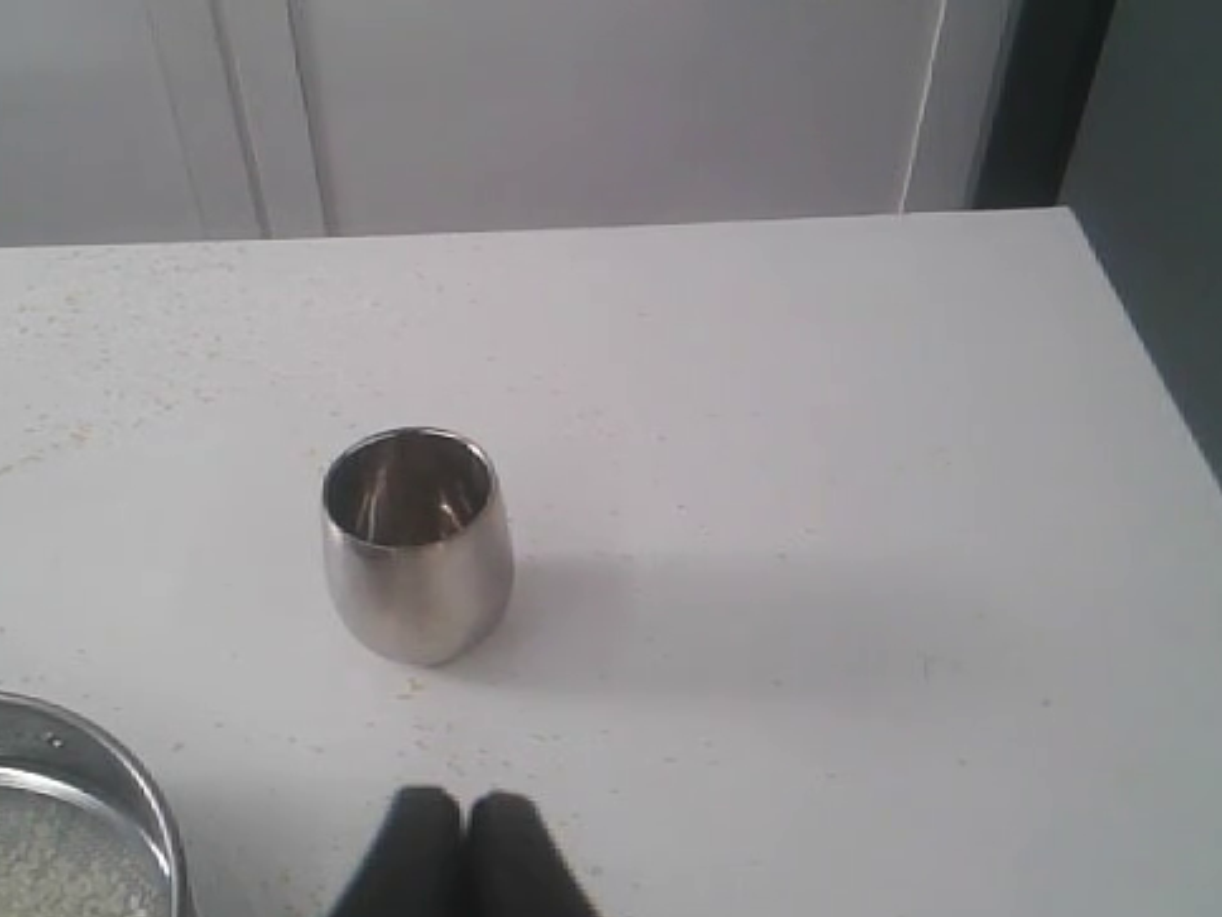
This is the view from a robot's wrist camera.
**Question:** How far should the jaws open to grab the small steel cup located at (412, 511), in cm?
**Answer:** 7.0

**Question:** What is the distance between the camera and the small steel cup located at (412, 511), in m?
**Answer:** 0.503

